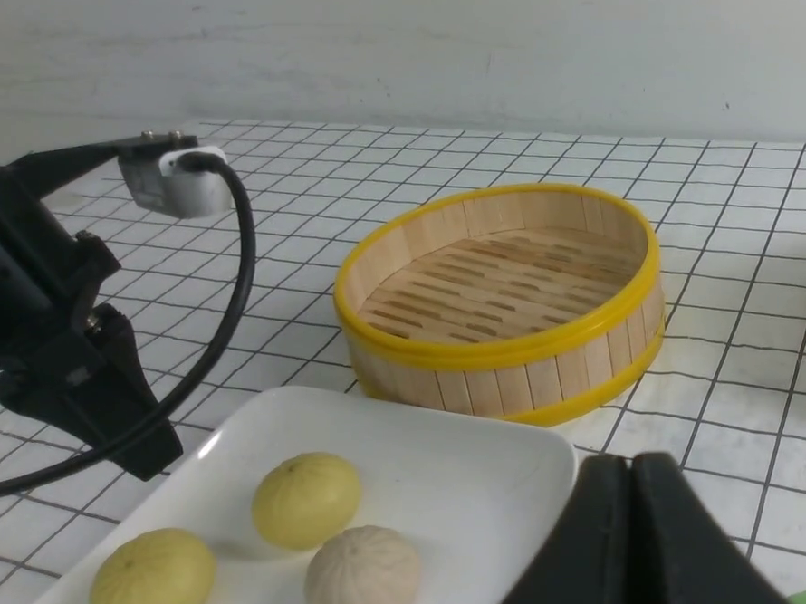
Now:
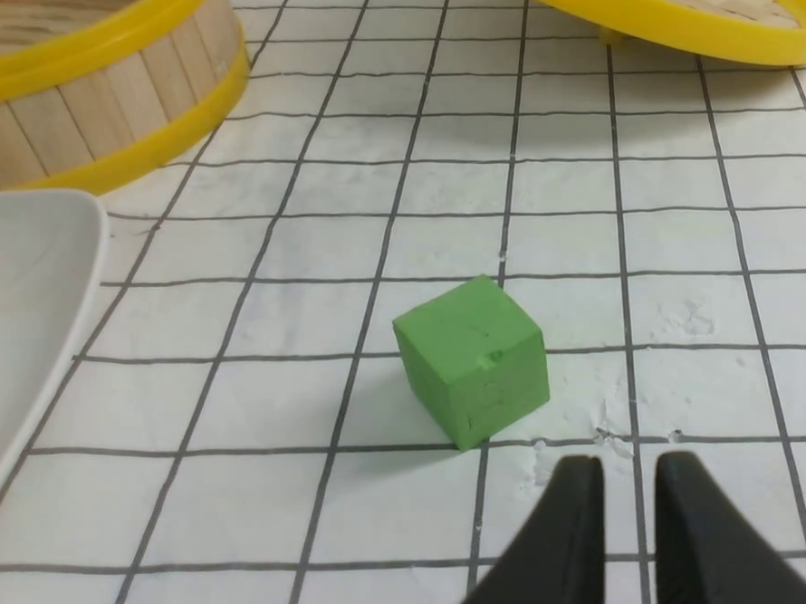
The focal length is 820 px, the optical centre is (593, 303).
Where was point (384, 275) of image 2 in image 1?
[757, 539]
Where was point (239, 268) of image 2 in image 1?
hidden
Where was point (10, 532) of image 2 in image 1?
out of view
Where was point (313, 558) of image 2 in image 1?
out of view
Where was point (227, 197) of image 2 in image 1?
[645, 443]
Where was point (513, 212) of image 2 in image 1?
out of view
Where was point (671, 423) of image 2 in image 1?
out of view
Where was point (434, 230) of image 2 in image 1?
[798, 504]
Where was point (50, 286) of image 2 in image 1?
[533, 500]
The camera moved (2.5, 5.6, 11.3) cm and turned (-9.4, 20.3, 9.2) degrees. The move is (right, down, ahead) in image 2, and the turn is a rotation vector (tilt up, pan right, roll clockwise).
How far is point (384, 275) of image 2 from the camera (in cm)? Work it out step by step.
Same point in image 1: (757, 539)
Lens distortion: small
With the camera's turn undone = (757, 539) rotated by (9.4, -20.3, -9.2) degrees = (487, 391)
Disparity in y = 391 − 275 = 116 px
Pixels from centre = 391 − 303 = 88 px
Depth = (focal length × move down − pixels from centre × move ahead) / disparity = (820 × 5.6 − 88 × 11.3) / 116 = (4592 − 994.4) / 116 = 3597.6 / 116 = 31.0 cm
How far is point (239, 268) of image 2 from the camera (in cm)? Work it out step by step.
Same point in image 1: hidden, so can't triangulate
Estimated depth ≈ 32.2 cm
